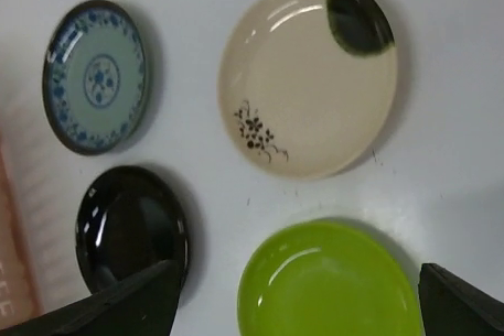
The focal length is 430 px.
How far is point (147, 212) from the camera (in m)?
0.408
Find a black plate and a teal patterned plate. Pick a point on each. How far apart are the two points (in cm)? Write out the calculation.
Black plate: at (131, 221), depth: about 41.8 cm
Teal patterned plate: at (95, 73), depth: about 43.7 cm
Offset in the image plane: about 15.8 cm
Depth offset = 43.7 - 41.8 = 1.9 cm
Straight-line distance = sqrt(offset in the image plane^2 + depth offset^2) = sqrt(15.8^2 + 1.9^2) = 15.9 cm
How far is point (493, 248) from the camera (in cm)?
28.6
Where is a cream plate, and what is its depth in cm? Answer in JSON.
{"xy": [308, 78], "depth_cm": 33.6}
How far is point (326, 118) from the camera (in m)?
0.331
